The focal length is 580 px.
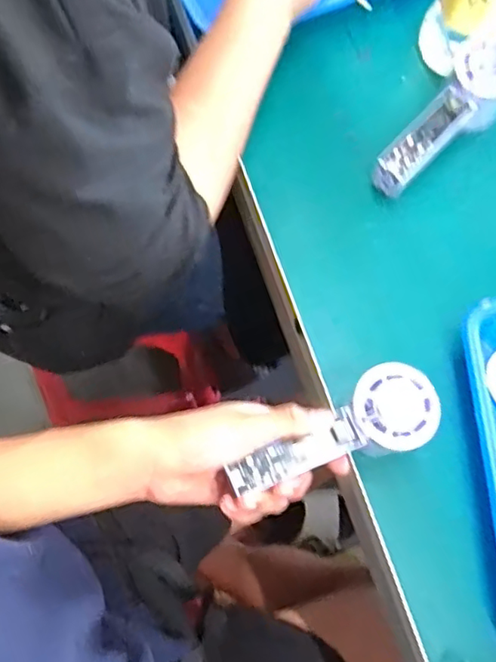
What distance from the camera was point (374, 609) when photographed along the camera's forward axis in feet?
2.11

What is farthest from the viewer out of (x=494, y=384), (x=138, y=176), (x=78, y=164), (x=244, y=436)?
(x=494, y=384)

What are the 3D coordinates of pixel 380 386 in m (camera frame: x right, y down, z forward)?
(0.090, 0.038, 0.396)

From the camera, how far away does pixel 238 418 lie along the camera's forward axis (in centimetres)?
38.3

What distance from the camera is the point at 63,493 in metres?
0.37

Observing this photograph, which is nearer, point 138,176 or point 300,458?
point 138,176

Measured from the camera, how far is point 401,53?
1.877 feet

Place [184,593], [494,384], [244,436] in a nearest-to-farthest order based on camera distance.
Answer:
[244,436], [494,384], [184,593]

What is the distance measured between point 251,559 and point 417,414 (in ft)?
1.66

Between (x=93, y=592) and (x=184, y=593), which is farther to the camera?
(x=184, y=593)

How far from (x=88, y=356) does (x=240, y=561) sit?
1.229 feet

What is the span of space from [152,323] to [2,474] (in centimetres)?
30.7

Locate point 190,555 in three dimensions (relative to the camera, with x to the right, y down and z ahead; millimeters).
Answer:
(-60, 235, 591)

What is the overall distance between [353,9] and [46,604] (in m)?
0.56

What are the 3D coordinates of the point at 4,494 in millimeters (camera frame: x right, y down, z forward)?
(-159, 107, 363)

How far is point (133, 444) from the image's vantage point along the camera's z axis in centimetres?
37.4

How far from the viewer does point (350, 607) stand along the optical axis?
0.65 meters

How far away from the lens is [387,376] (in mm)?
398

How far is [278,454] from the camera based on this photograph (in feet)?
1.27

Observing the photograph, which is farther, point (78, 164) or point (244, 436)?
point (244, 436)

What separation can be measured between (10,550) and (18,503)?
0.04m

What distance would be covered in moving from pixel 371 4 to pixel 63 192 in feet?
1.31

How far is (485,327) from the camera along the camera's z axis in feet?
1.53
